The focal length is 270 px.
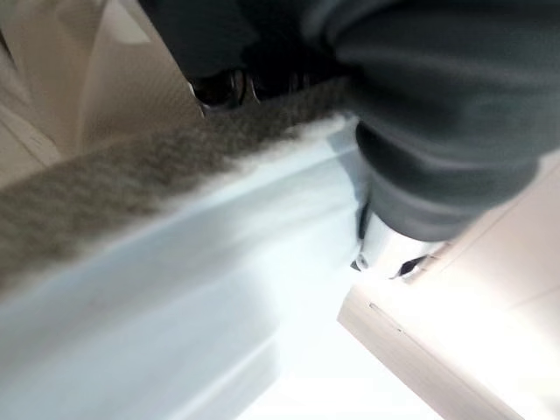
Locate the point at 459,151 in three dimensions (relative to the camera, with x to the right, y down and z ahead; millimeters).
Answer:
(43, -18, 68)

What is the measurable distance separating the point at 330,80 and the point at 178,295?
3.44 inches

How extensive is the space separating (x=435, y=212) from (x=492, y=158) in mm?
23

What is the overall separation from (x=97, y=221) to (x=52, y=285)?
0.02 meters

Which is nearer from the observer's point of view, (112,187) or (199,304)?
(112,187)

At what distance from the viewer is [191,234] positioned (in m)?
0.09

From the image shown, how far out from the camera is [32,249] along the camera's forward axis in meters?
0.07

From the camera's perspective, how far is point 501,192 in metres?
0.08

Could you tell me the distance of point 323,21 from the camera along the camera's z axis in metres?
0.07

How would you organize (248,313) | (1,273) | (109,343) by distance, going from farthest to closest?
1. (248,313)
2. (109,343)
3. (1,273)

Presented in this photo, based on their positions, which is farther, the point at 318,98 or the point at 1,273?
the point at 318,98

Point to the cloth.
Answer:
[175,289]

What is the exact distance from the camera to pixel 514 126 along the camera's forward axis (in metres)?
0.06

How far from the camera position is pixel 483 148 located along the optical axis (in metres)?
0.07

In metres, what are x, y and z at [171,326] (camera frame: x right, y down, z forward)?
(-0.043, 0.037, 0.102)

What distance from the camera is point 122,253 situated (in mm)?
75

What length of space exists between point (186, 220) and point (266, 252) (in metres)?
0.04

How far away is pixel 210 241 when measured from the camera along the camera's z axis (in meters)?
0.09
